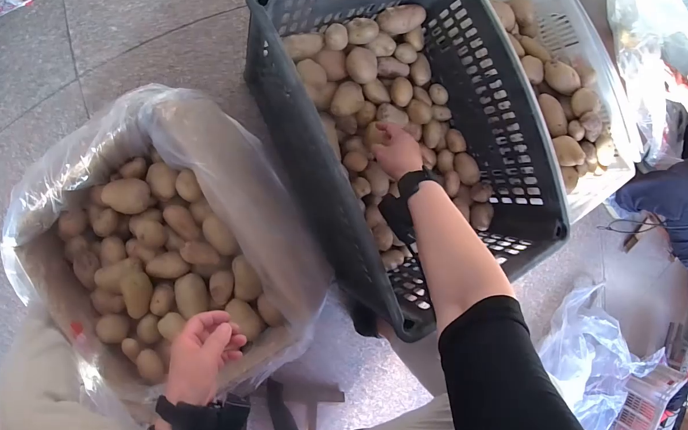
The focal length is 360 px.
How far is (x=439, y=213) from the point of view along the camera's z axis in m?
0.374

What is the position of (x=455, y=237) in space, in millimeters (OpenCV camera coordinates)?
(113, 20, 345)

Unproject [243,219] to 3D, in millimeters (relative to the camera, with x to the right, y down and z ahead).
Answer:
(-130, 4, 449)

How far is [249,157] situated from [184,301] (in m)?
0.236

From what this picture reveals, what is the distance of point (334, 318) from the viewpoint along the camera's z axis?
2.192ft

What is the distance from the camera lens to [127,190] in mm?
448

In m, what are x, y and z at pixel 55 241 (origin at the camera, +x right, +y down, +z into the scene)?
(-0.454, 0.022, 0.425)

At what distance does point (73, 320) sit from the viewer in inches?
15.20

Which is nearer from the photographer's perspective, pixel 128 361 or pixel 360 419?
pixel 128 361

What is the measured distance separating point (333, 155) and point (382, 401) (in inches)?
23.72

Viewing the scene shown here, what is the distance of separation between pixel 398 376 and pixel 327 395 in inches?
6.89

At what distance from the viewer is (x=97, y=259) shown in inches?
17.97

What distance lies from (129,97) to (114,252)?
0.244 meters

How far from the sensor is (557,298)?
0.848m

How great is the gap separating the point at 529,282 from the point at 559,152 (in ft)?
1.292

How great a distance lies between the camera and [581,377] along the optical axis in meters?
0.739

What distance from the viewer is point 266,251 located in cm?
45.5

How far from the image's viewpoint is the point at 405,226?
1.437 ft

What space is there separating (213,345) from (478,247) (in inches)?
11.33
